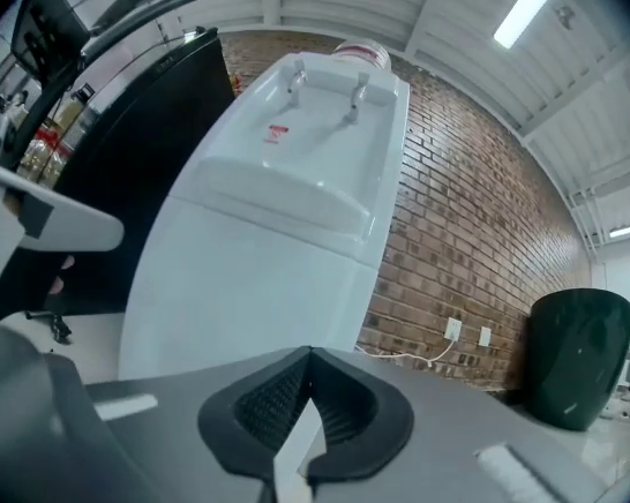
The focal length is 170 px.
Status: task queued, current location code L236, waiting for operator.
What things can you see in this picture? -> I can see a white water dispenser with two taps, a large dark green pot-like container, wall outlets with a white cord, a black panel and black gripper jaws.
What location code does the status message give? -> L236
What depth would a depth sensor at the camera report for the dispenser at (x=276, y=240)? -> 19.1 cm
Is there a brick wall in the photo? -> Yes, there is.
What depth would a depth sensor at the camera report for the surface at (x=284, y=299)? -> 18.1 cm
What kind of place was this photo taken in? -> It was taken indoors, in a room with a brick wall and a white ceiling with bright lights.
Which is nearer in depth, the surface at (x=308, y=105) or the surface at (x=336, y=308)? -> the surface at (x=336, y=308)
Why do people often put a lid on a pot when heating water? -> A lid keeps the heat in, so the water boils faster.
